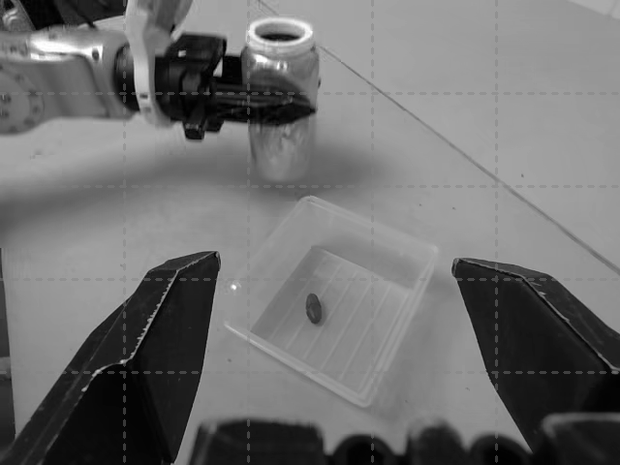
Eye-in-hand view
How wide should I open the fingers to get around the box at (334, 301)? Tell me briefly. 4.4 inches or so.
